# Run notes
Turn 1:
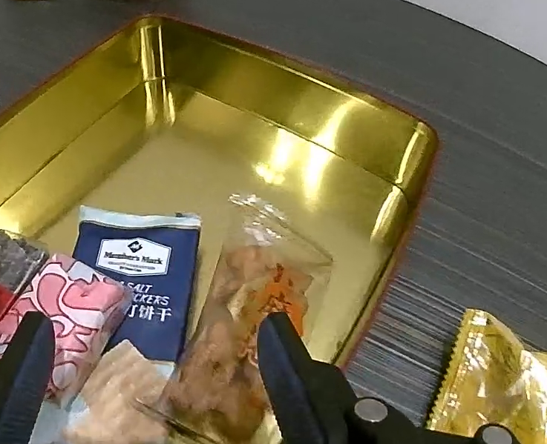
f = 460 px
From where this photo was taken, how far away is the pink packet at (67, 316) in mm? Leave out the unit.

135

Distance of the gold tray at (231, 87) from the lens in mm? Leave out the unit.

246

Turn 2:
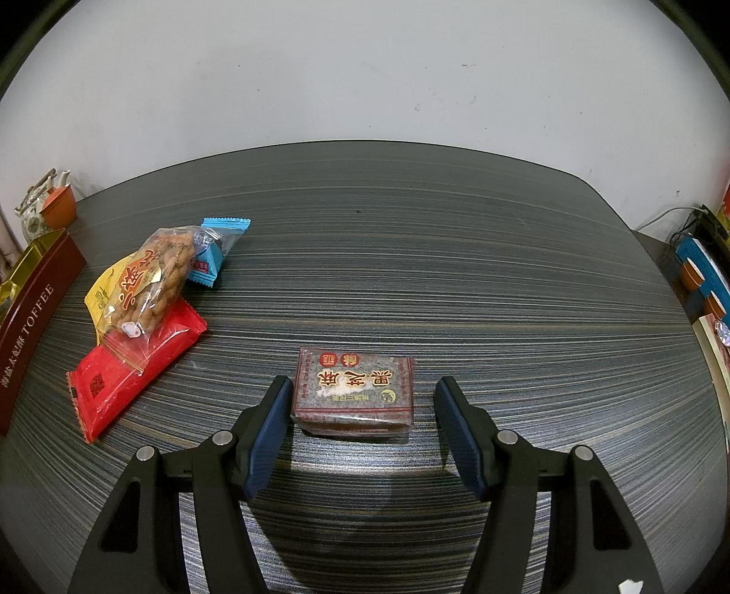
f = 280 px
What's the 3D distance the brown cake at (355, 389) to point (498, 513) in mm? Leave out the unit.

71

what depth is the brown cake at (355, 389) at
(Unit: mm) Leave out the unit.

106

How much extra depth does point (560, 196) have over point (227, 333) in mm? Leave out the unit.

117

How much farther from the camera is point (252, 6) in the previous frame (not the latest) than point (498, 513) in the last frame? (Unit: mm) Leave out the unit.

292

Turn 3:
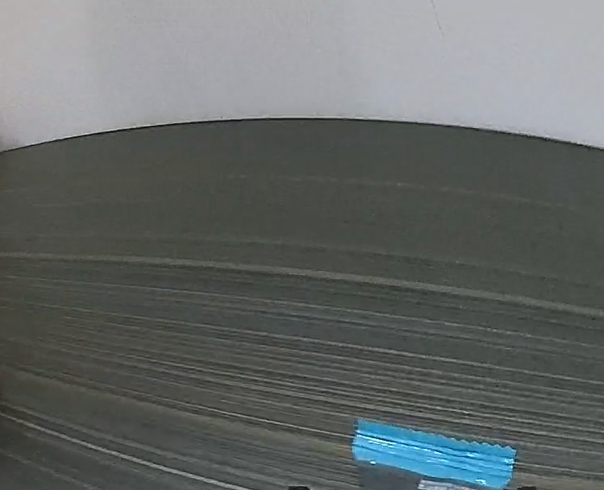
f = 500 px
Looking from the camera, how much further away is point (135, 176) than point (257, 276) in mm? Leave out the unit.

103

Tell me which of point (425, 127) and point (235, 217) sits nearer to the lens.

point (235, 217)

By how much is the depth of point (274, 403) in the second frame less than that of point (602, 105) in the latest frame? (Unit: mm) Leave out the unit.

164

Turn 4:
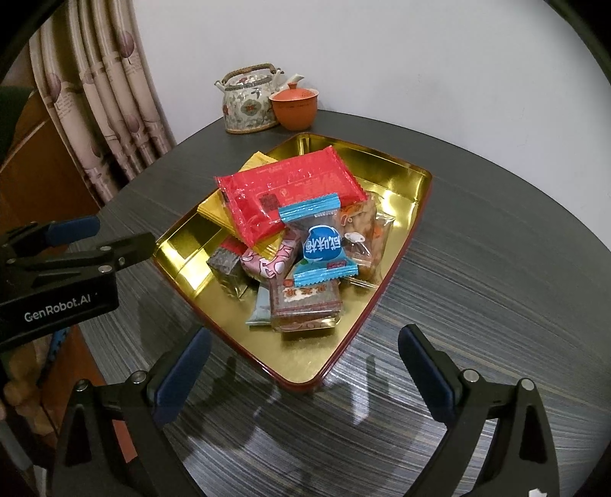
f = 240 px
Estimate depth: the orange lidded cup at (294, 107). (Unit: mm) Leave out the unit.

329

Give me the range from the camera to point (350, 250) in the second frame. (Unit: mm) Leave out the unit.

187

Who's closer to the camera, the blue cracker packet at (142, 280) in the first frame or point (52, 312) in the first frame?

point (52, 312) in the first frame

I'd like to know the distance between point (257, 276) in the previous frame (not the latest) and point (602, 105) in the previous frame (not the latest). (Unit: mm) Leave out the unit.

225

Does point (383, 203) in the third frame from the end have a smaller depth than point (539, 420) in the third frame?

No

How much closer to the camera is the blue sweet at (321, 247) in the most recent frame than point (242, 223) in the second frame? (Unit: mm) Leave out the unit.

36

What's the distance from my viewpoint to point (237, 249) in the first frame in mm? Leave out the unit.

177

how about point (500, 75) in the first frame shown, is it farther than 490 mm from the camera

No

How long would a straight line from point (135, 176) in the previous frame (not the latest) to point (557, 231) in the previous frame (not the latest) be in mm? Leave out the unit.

252

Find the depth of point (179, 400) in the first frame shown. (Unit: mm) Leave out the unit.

142

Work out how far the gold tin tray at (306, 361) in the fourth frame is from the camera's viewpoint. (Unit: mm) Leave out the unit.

162

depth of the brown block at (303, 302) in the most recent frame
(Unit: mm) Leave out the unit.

145

